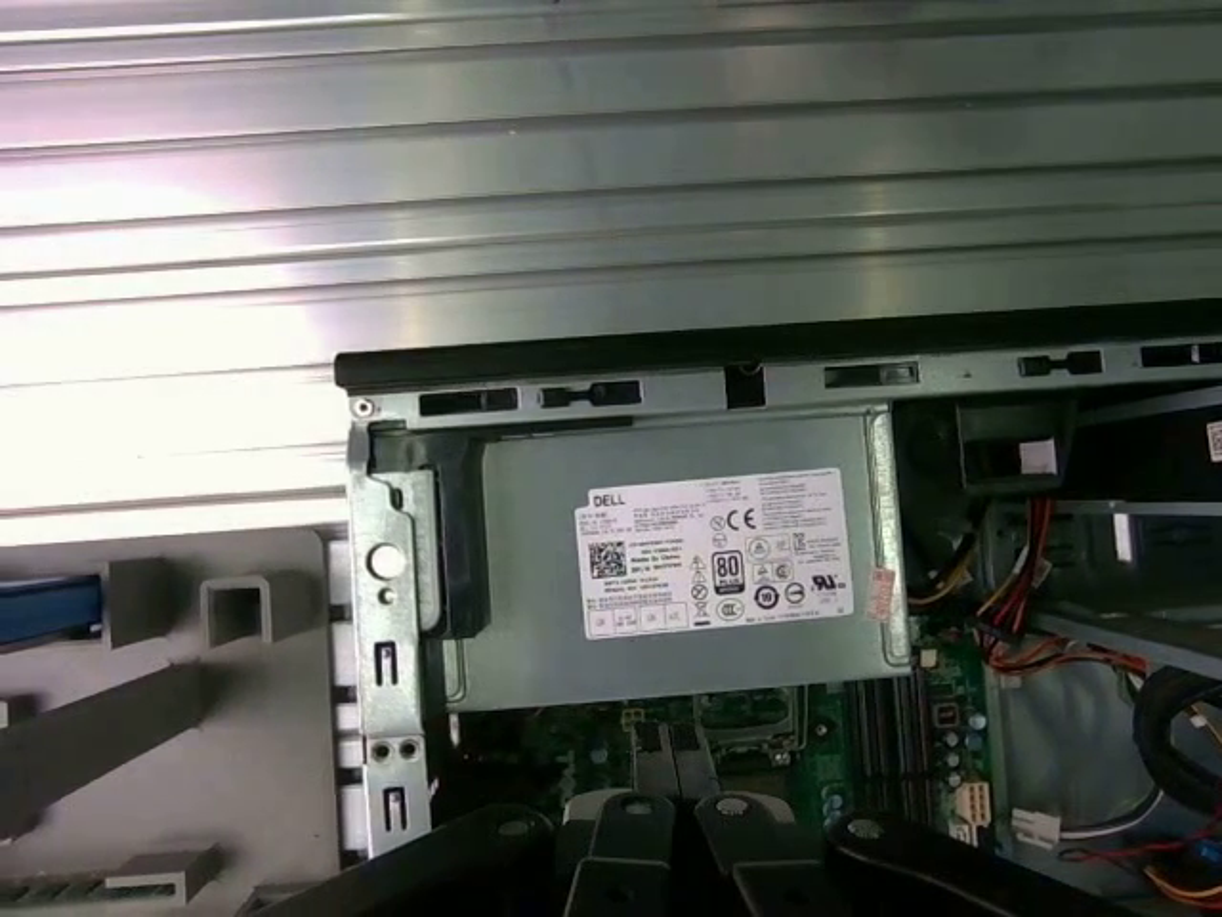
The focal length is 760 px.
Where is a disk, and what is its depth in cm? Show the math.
Location: (39, 608)
Endpoints: (47, 580), (53, 639)
Size in pixels = √((53 − 47)² + (639 − 580)²) = 59 px
Real size ≈ 2.4 cm
Depth = focal length × real size ÷ size in pixels = 760 × 2.4 ÷ 59 = 30.9 cm
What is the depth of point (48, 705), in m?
0.356
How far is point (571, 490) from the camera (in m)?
0.215
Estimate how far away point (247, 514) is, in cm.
37.0
